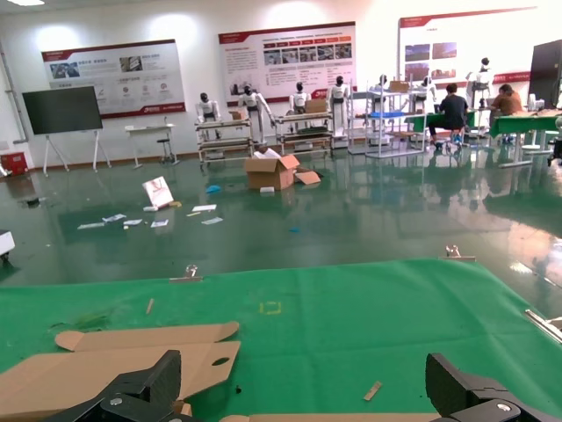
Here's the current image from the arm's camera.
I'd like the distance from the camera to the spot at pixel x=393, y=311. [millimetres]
Estimated at 592 millimetres.
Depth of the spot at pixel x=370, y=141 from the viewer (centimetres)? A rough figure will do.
642 centimetres, roughly.
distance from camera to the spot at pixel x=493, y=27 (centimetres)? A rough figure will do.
It's 589 centimetres away.
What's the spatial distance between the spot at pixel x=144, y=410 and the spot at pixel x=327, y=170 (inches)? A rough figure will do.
Around 213 inches, point to point.
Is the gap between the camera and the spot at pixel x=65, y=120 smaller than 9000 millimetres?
yes
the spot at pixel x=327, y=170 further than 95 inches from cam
yes
